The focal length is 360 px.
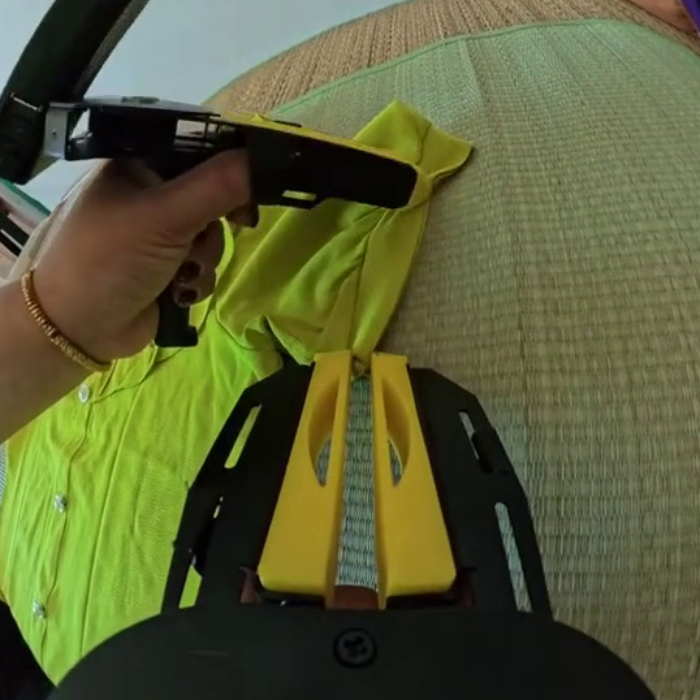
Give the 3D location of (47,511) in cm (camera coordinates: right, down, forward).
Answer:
(-35.1, 18.3, 30.7)

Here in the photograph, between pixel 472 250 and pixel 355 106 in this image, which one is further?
pixel 355 106

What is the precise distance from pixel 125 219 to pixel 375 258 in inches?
5.07

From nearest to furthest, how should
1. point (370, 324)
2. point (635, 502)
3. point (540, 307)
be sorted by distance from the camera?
point (635, 502), point (540, 307), point (370, 324)

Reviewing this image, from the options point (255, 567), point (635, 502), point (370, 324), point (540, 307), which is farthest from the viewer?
point (370, 324)

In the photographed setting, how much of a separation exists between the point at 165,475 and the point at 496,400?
219mm

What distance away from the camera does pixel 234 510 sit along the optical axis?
0.224 ft

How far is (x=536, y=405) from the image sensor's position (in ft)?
0.458

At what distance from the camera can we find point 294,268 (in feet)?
0.762

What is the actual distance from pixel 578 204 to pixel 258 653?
8.79 inches

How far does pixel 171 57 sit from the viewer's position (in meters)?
0.544

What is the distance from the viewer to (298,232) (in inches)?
9.25

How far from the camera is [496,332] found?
0.162m

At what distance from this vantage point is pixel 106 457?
278 mm

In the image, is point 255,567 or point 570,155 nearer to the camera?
point 255,567

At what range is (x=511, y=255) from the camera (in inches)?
6.81

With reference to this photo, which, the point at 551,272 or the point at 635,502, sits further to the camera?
the point at 551,272

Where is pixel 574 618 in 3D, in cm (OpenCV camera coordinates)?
(8.4, 9.8, 9.6)

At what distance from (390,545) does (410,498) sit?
0.038ft

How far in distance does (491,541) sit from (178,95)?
904 millimetres

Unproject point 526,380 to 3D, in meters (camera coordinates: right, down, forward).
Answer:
(0.076, 0.013, 0.146)

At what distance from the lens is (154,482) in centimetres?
23.1

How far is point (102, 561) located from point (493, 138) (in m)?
0.436
